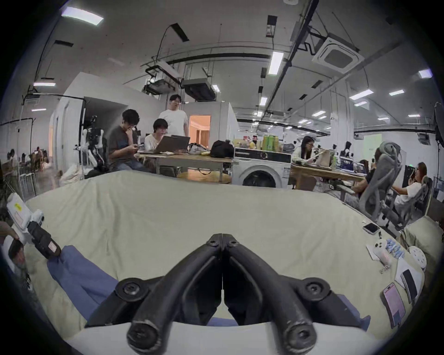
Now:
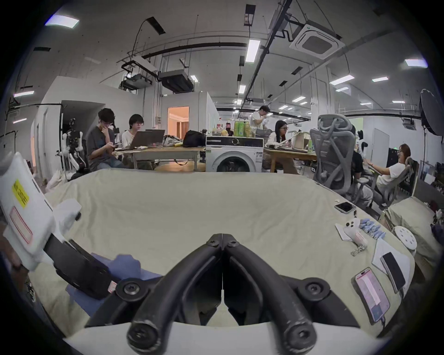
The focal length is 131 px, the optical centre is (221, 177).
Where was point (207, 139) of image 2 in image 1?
[235, 151]
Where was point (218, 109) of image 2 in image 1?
[238, 120]
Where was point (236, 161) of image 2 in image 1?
[261, 175]
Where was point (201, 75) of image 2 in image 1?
[223, 85]
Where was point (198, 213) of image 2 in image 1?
[241, 232]
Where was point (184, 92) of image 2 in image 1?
[206, 101]
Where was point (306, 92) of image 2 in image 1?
[326, 106]
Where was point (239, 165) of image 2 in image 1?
[262, 179]
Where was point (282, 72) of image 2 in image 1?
[302, 85]
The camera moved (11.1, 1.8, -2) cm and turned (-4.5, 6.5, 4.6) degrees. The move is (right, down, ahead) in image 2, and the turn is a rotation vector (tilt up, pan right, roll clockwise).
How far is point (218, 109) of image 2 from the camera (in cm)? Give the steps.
Same point in image 1: (238, 120)
Lens distortion: too large to triangulate
Estimated depth ≈ 735.9 cm
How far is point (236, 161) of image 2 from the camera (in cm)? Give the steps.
Same point in image 1: (261, 175)
Lens distortion: small
Without the rotation = (261, 175) rotated by (4.5, -6.5, -4.6) degrees = (245, 162)
Parallax in x = 245 − 236 = 9 px, too small to triangulate
Estimated depth ≈ 134.4 cm
